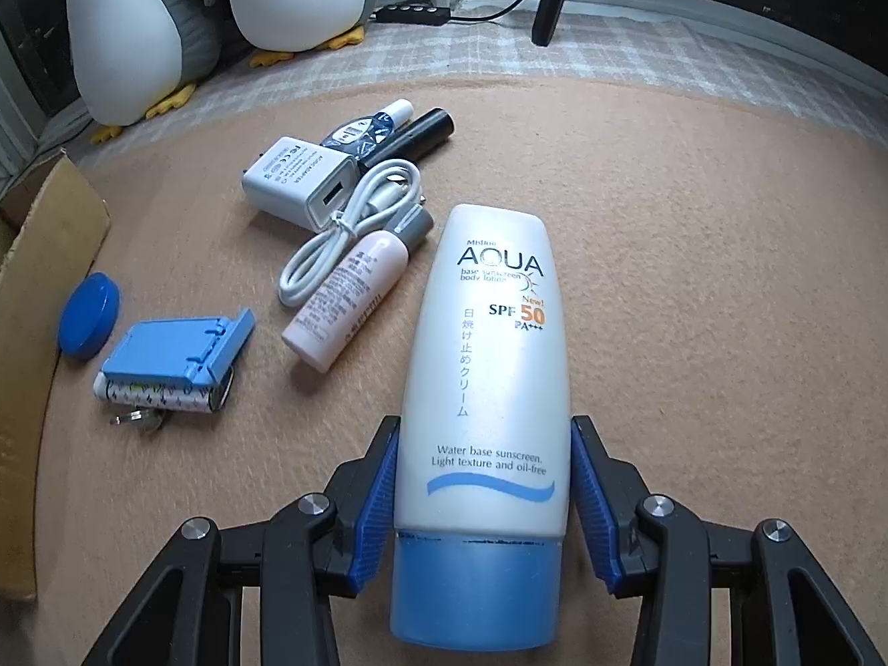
**Question:** Need depth of the white sunscreen tube near [481, 490] from the camera. Roughly is fine. Write numbers in words.
**Answer:** Three inches.

**Question:** the white sunscreen tube near [481, 490] broader than 0.71 inches
**Answer:** Yes.

**Question:** How far is the white charger near [299, 182] from where the picture was taken? Roughly is fine. Write numbers in words.
**Answer:** Six inches.

**Question:** For a 0.33 inches opening, is the small pink bottle near [340, 306] narrow enough?
**Answer:** No.

